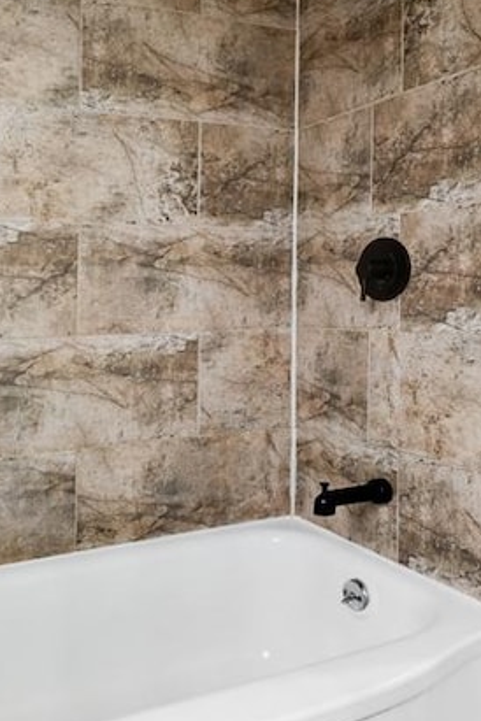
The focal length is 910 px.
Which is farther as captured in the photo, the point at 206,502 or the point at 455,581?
the point at 206,502

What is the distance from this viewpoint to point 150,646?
241 centimetres

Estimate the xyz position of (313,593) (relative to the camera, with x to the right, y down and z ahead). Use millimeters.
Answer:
(207, 664, 2532)

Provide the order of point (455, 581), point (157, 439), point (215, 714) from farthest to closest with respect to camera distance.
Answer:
point (157, 439) → point (455, 581) → point (215, 714)

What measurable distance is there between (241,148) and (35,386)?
939mm

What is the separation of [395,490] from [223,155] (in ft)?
3.58

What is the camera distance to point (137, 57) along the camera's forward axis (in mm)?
2630

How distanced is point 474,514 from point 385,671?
58cm

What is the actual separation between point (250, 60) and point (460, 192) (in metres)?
0.88

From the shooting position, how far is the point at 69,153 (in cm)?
252

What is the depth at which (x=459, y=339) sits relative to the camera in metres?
2.25

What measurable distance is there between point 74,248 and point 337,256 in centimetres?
74

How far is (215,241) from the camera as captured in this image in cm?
274

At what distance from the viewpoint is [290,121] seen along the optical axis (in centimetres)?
289

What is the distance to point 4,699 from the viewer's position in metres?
2.17

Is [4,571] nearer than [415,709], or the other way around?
[415,709]

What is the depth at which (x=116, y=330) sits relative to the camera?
101 inches

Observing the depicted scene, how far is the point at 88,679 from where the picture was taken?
90.2 inches

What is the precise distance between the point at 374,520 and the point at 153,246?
0.98 m

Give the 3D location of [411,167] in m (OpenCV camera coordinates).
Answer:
(0.43, -0.47, 2.42)

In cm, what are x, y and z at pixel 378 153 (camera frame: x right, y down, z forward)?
(36, -53, 253)

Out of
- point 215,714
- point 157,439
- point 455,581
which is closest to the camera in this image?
point 215,714

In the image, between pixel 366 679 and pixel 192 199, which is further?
pixel 192 199
